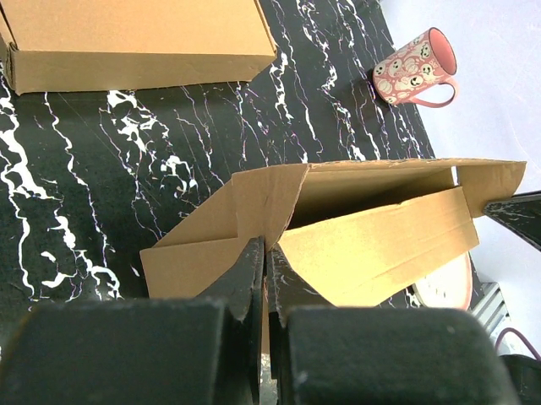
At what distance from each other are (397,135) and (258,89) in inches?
12.61

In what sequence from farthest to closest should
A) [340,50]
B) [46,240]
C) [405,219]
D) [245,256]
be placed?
[340,50], [46,240], [405,219], [245,256]

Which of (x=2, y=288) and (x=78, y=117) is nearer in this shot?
(x=2, y=288)

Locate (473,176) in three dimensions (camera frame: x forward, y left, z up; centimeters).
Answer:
(31.0, -19.2, 2.7)

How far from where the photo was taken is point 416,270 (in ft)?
0.769

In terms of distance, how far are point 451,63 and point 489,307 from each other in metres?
0.501

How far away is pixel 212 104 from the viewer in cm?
39.3

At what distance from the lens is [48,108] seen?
0.944ft

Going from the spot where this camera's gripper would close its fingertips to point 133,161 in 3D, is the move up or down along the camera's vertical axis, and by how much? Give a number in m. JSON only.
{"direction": "up", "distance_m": 0.063}

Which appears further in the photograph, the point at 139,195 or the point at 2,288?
the point at 139,195

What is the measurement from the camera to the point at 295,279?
0.315 feet

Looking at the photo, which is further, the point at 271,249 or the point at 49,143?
the point at 49,143

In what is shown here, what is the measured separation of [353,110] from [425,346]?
57.4 centimetres

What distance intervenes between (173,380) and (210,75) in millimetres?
389

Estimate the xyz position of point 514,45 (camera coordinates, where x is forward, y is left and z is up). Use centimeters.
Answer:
(61.5, -45.8, 30.3)

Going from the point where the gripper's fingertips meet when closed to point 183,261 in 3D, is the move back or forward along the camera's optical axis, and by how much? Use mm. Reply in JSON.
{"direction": "forward", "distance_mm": 72}

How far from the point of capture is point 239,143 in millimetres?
403

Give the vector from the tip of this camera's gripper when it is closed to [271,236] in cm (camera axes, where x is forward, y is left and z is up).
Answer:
(-0.9, -0.2, 0.6)

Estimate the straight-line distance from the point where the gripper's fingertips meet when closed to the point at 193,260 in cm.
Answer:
8.0

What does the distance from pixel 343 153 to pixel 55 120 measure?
0.382 metres

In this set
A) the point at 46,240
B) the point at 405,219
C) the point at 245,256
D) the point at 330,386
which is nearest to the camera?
the point at 330,386

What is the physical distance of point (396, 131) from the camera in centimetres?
63.3

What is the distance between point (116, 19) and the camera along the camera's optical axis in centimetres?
27.9

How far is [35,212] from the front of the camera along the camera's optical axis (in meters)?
0.265

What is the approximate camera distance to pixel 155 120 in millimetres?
345

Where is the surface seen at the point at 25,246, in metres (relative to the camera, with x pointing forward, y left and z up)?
(0.256, 0.193, -0.032)

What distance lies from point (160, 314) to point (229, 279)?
0.207 feet
